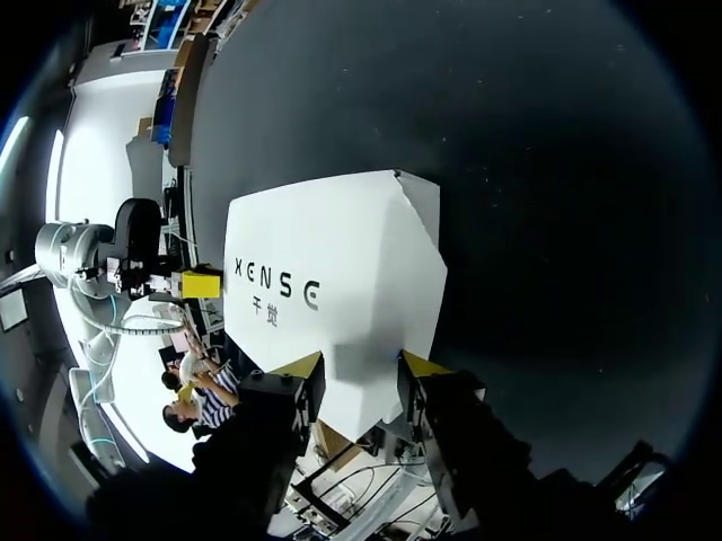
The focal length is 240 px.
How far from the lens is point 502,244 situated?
0.102 m

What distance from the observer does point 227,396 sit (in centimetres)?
109.4

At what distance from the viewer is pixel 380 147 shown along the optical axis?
0.133 m

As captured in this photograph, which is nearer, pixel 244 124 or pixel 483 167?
pixel 483 167

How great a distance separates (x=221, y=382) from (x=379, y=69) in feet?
5.548

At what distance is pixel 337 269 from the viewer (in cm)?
11.5

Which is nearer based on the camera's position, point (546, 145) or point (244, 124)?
point (546, 145)

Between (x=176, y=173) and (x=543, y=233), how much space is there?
1.469 m

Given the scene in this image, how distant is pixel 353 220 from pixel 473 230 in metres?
0.060

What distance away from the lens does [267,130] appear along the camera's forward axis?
0.694ft

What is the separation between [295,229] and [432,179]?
8.3 centimetres

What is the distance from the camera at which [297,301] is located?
0.136 metres

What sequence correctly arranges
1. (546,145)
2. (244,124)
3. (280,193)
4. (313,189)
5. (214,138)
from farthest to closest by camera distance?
(214,138) → (244,124) → (280,193) → (313,189) → (546,145)

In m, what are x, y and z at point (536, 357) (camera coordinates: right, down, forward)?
(0.092, 0.046, 0.096)

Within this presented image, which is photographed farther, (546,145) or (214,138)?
(214,138)

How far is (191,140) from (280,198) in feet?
6.166

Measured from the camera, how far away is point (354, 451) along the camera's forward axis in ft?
3.992

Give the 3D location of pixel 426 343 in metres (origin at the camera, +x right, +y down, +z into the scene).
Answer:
(0.036, 0.041, 0.129)

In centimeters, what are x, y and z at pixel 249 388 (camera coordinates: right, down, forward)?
(-4.1, 4.2, 7.1)

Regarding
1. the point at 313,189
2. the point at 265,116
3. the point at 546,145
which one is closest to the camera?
the point at 546,145

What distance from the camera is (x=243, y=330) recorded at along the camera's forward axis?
19.1 centimetres

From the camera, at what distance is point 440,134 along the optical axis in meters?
0.108

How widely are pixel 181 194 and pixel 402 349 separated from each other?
137.9 centimetres
